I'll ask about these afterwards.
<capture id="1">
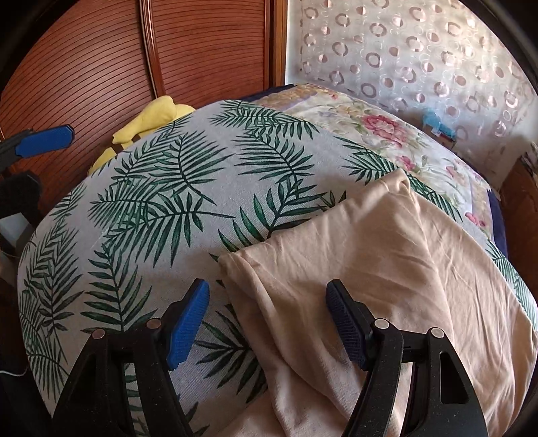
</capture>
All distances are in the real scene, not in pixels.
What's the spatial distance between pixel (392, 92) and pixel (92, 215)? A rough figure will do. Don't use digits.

one thousand nine hundred sixty-three millimetres

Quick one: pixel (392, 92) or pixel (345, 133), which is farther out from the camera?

pixel (392, 92)

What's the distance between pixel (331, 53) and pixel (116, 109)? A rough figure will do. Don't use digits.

one thousand seven hundred forty-five millimetres

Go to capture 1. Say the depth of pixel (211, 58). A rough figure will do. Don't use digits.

six hundred eighty-seven millimetres

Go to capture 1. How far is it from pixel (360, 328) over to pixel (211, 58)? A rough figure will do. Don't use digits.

one thousand thirty-six millimetres

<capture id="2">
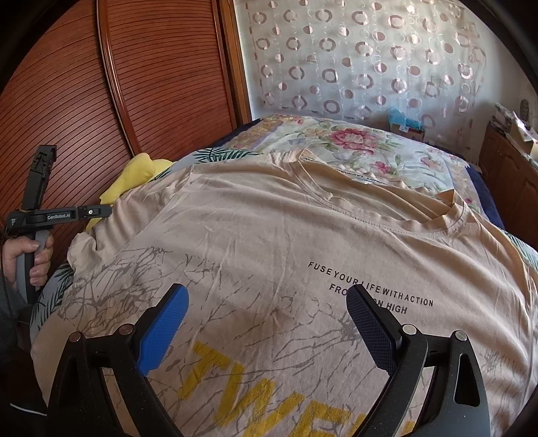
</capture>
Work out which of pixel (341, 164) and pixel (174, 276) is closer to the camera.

pixel (174, 276)

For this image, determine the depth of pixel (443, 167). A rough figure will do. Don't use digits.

six hundred ninety-six millimetres

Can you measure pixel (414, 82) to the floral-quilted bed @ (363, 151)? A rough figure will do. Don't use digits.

one thousand one hundred forty-two millimetres

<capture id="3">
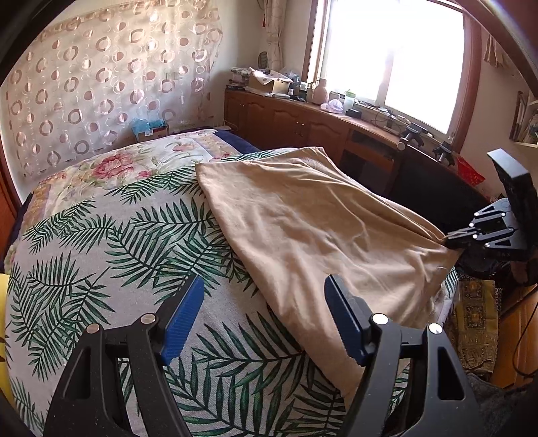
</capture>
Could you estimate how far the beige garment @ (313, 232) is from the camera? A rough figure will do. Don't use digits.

two hundred thirty-three millimetres

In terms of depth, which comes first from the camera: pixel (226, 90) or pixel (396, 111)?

pixel (396, 111)

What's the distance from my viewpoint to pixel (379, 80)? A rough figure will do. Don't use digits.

one thousand one hundred forty-seven millimetres

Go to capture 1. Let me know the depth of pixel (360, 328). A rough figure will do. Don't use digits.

seventy-nine millimetres

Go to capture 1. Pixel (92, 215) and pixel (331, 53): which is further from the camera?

pixel (331, 53)

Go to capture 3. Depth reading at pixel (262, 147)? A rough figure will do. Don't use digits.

one thousand seven hundred forty-six millimetres

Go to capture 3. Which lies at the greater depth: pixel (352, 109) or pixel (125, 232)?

pixel (352, 109)

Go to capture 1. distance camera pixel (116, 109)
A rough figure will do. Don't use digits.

five hundred eighteen millimetres

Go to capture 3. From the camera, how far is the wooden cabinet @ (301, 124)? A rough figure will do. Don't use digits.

one thousand three hundred fifty millimetres

